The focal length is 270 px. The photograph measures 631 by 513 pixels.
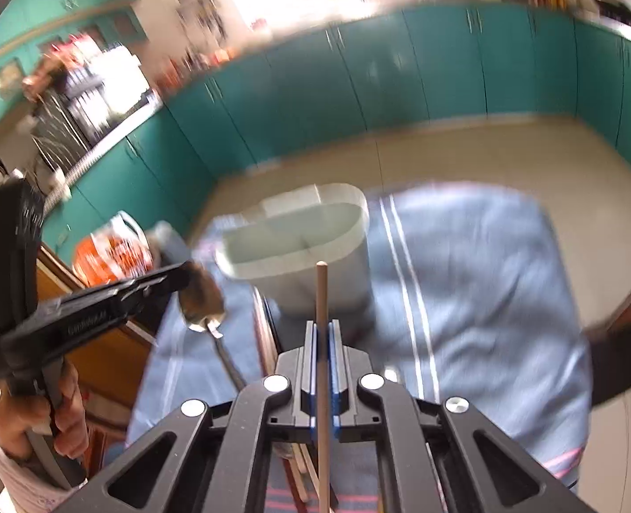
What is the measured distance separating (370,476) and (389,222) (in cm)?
27.5

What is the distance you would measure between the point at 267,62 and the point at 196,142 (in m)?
0.745

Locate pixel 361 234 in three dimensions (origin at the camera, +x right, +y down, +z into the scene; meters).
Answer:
(0.036, -0.017, 0.214)

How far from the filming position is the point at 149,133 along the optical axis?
1281 millimetres

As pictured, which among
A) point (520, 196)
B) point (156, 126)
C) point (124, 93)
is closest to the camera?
point (520, 196)

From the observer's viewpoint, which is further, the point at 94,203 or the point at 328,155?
the point at 328,155

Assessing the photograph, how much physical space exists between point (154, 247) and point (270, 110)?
1.006 m

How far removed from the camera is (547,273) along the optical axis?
210 mm

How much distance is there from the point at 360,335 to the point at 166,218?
1.488 metres

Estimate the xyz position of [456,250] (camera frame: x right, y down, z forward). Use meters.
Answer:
(0.148, -0.007, 0.261)

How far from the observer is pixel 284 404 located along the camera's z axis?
0.240ft

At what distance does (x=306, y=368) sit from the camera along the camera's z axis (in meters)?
0.089

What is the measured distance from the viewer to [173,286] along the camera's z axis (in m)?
0.196

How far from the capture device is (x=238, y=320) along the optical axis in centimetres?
34.3

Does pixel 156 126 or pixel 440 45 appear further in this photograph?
pixel 156 126

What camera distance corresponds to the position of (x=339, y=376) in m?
0.083

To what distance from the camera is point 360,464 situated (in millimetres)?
182

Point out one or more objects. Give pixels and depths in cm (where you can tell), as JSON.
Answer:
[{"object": "orange packet", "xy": [110, 256], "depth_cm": 72.9}, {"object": "blue striped cloth", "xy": [483, 283], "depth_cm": 23.2}, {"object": "metal spoon", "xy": [204, 304]}, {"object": "pale green oval utensil holder", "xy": [301, 246], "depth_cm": 29.6}, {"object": "round wooden chopstick", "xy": [321, 348]}]
